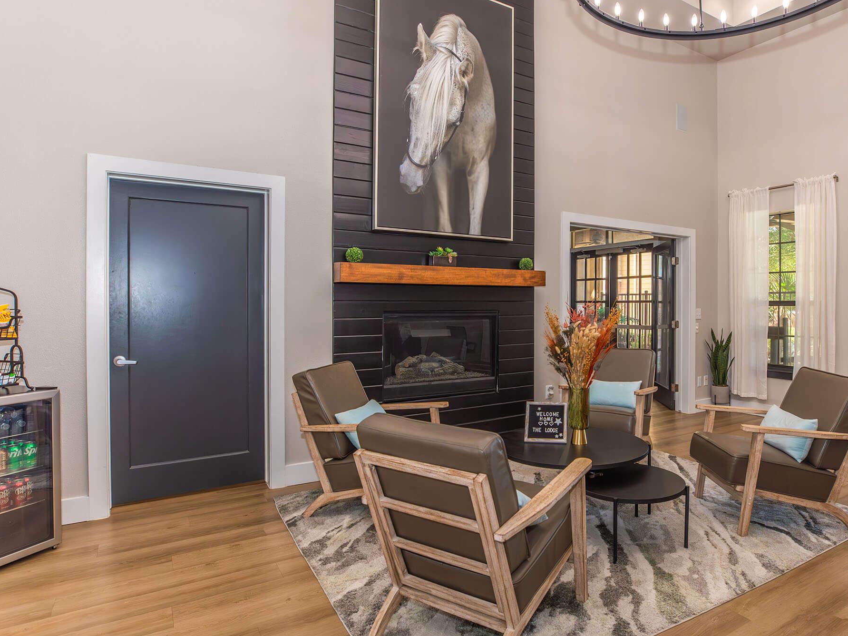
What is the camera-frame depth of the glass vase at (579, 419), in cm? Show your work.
Edges: (578, 387), (578, 445)
True size across the view ~ 34.3 cm
Apparent size = 445 - 387 = 58 px
Focal length ~ 540 px
Distance = focal length * true size / apparent size = 540 * 34.3 / 58 = 319.3 cm
